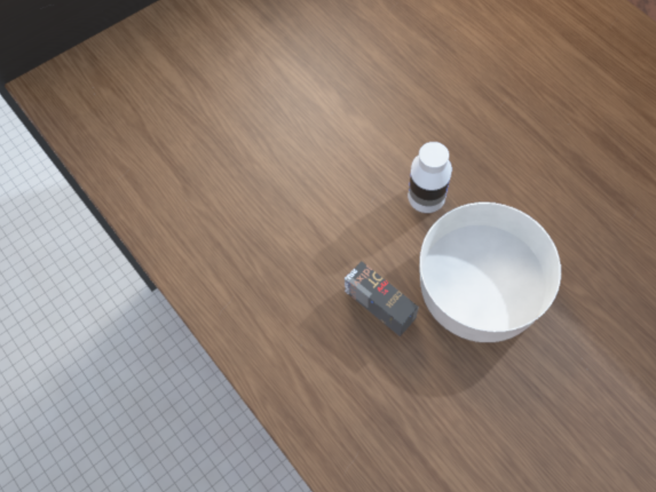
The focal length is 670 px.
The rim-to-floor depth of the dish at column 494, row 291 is 0.043 m.
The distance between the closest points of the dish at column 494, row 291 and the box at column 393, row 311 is 0.013 m.
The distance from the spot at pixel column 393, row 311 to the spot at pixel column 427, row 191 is 0.136 m.
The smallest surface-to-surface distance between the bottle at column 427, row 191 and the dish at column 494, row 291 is 0.027 m.
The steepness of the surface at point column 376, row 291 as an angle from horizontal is 0 degrees.
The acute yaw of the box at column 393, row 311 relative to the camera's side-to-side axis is 42 degrees.
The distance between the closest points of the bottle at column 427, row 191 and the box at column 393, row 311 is 0.100 m.
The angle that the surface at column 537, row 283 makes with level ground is 0 degrees.
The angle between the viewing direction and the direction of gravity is 25 degrees.
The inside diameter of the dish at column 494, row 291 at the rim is 0.138 m.
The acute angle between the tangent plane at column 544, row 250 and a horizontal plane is 85 degrees.
